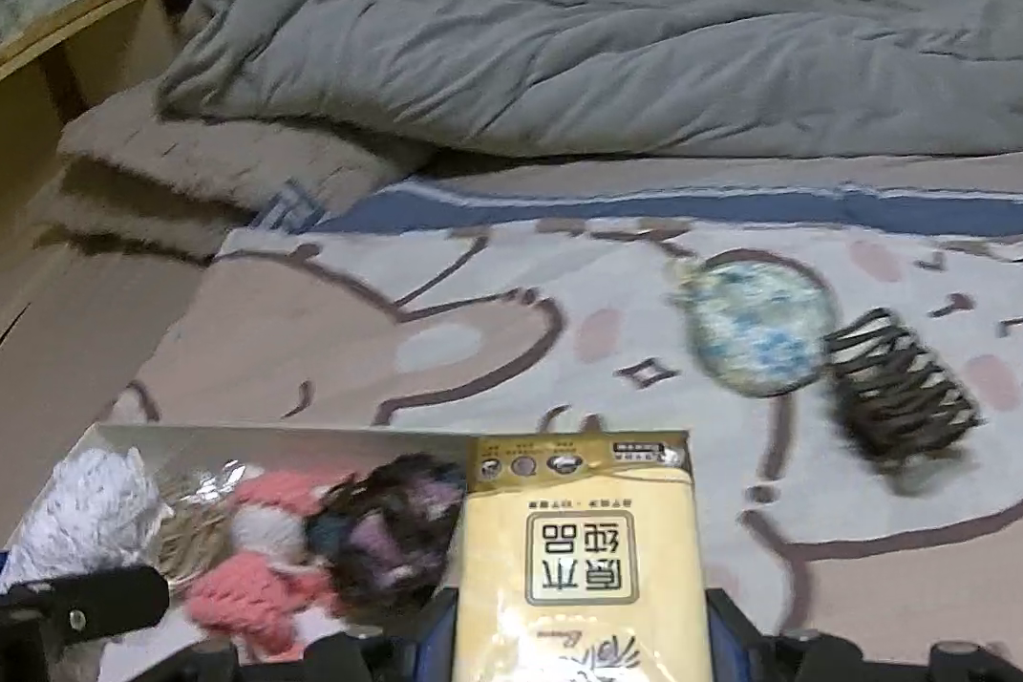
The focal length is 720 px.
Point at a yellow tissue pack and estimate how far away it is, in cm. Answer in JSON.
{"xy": [581, 611], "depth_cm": 12.9}
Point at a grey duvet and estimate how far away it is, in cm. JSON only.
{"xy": [899, 12], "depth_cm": 62.2}
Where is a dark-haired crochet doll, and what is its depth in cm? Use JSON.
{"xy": [384, 530], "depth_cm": 31.8}
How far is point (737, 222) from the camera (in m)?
0.512
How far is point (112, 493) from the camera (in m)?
0.183
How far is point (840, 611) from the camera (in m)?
0.304
